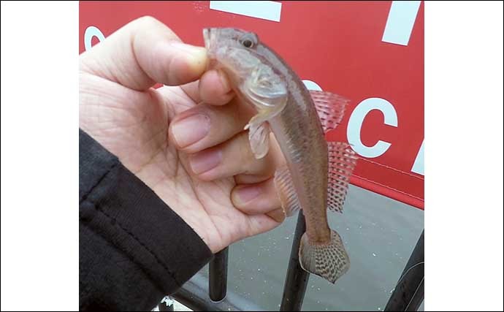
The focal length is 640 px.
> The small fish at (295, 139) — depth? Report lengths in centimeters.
Approximately 31.4cm.
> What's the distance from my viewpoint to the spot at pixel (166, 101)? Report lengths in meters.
Approximately 0.383m.
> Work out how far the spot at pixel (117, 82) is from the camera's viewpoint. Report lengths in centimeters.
Approximately 36.3cm.
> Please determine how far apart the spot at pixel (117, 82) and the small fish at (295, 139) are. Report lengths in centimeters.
Approximately 11.5cm.
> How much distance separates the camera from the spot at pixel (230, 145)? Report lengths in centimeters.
Approximately 37.0cm.
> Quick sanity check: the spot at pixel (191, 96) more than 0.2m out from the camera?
Yes.
